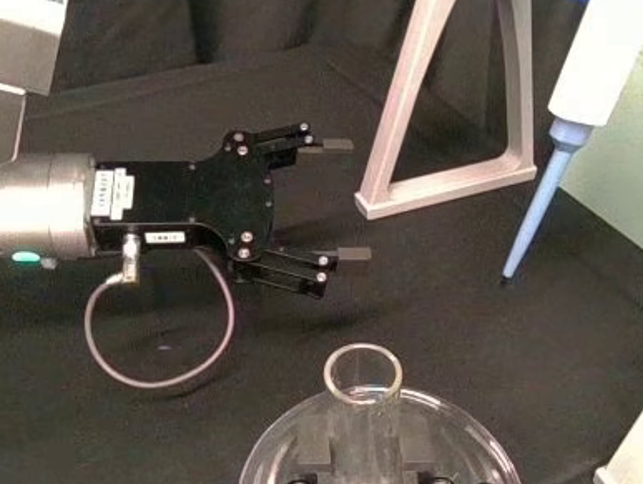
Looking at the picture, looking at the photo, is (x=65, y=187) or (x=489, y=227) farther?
(x=489, y=227)

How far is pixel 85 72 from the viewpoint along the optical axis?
710 millimetres

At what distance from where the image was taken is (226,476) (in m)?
0.350

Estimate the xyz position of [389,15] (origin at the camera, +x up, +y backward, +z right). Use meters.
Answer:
(0.278, -0.799, 0.083)

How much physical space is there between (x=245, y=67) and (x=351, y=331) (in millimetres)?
428

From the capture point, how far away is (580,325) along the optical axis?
1.438 ft

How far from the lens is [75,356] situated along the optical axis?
414mm

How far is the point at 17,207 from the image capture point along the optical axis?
325mm

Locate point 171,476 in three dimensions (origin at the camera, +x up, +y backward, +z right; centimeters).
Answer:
(-12.5, -35.0, -8.0)

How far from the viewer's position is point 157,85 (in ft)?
2.359

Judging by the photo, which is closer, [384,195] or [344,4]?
[384,195]

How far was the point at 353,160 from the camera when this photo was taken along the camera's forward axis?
0.599 metres

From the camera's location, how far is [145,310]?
0.443m

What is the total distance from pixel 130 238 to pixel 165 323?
106mm

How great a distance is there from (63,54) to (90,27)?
0.041 meters

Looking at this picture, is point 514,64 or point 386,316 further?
point 514,64

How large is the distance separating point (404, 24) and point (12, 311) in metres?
0.577

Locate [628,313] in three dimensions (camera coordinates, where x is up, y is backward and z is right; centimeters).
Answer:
(-4.8, -44.6, 20.8)

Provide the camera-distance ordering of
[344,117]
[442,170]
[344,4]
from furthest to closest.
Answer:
[344,4] → [344,117] → [442,170]

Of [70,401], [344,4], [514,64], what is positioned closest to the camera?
[70,401]

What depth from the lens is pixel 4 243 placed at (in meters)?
0.331

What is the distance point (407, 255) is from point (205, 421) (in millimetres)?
201

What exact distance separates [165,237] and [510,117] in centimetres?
32.6
